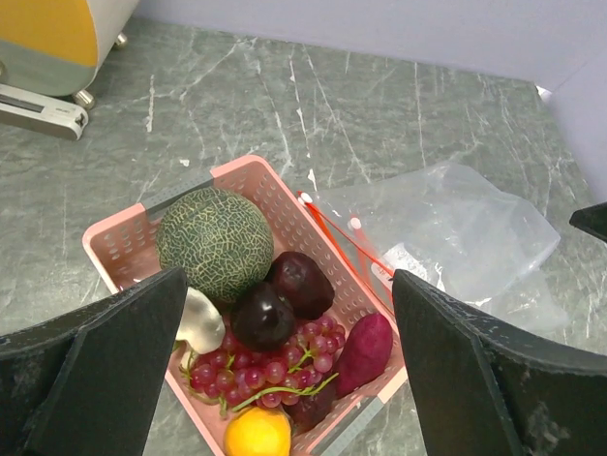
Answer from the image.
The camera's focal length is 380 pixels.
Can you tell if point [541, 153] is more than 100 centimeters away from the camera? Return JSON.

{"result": false}

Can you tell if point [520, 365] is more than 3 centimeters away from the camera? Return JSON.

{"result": true}

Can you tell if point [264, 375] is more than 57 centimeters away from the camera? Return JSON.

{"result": false}

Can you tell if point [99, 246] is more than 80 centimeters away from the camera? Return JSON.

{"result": false}

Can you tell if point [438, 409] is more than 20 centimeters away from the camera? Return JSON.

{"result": false}

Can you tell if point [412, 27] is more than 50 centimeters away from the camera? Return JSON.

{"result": true}

